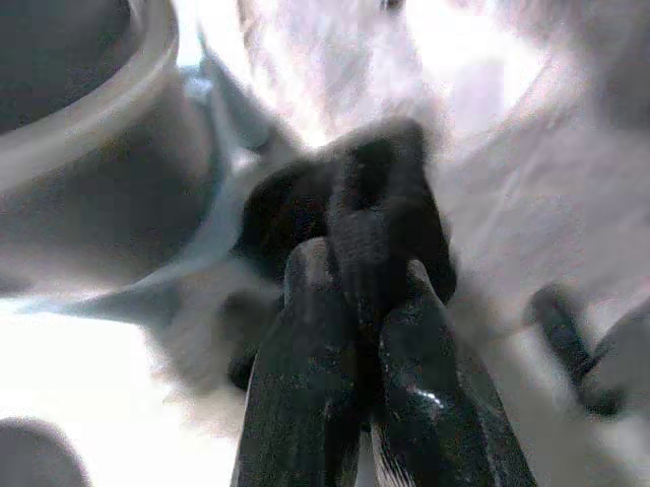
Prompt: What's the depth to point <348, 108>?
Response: 28.5 inches

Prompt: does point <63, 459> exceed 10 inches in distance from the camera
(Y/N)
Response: Y

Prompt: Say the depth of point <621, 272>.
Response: 24.5 inches

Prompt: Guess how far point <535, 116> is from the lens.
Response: 26.8 inches

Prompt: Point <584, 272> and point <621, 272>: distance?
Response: 2.1 inches

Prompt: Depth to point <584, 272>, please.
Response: 24.7 inches

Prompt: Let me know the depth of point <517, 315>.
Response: 24.8 inches

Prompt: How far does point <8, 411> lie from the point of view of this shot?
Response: 27.8 inches

